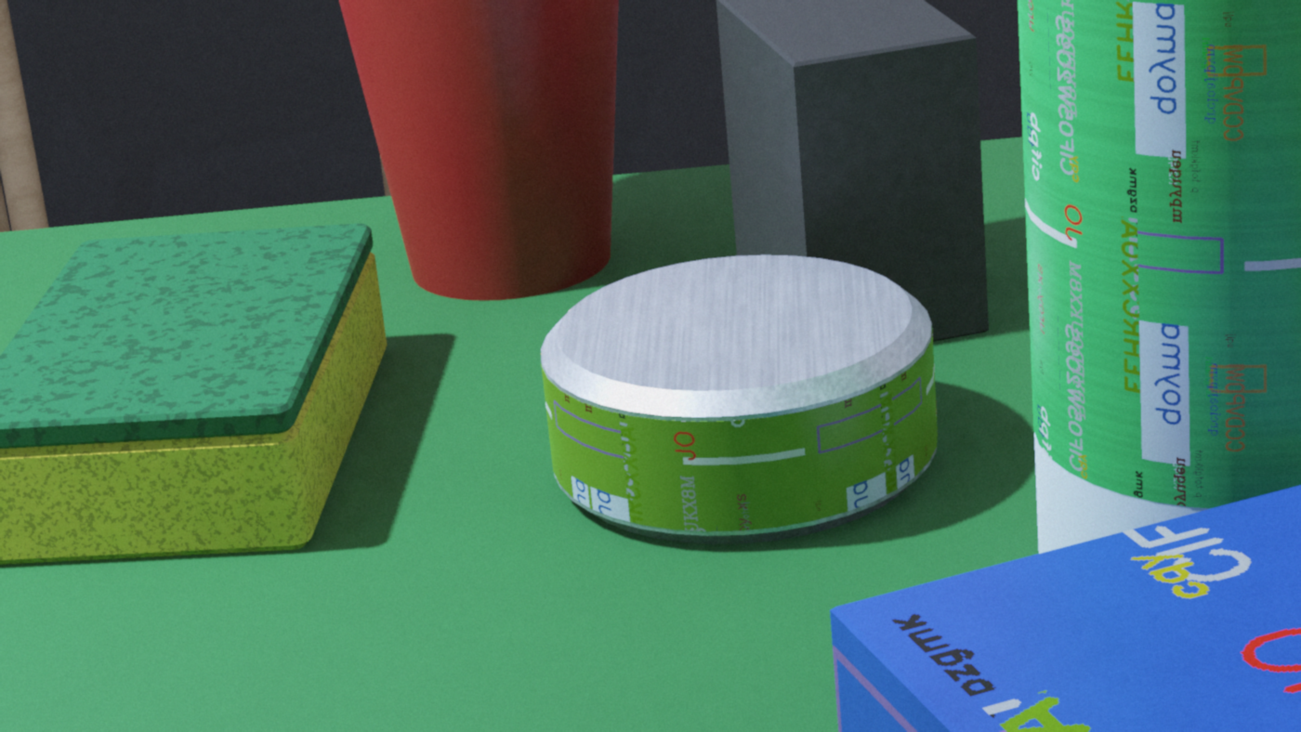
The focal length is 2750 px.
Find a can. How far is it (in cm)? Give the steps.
Pixel: (741, 398)
Edges: (547, 419), (934, 380)
Apparent span = sqrt((934 - 547)**2 + (419 - 380)**2) = 389 px
Real span ~ 8.3 cm
Distance from the camera = focal length * real span / apparent span = 2750 * 8.3 / 389 = 58.7 cm
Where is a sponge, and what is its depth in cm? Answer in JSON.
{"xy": [187, 393], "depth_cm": 58.8}
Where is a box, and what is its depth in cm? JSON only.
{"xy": [860, 144], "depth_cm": 64.1}
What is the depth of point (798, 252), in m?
0.654
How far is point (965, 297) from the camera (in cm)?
66.2
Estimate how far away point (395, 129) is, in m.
0.703
